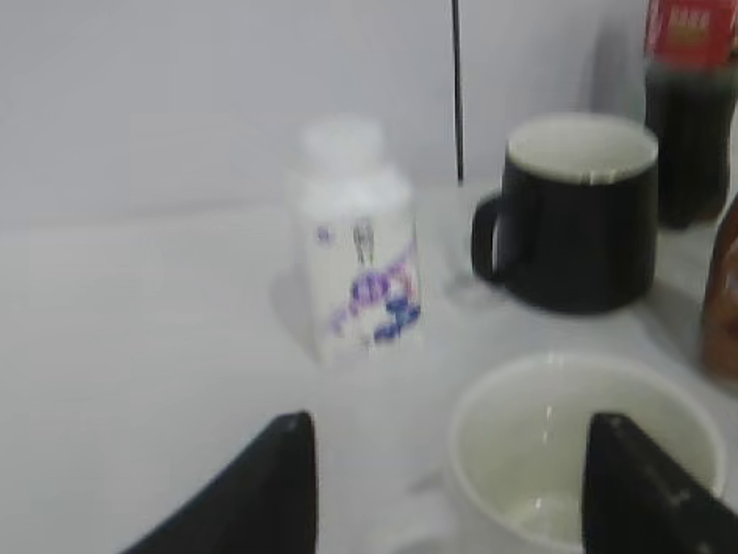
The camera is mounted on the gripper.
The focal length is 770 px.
* **range to the cup @ column 566, row 233 from gripper tips (inches):** 11.6
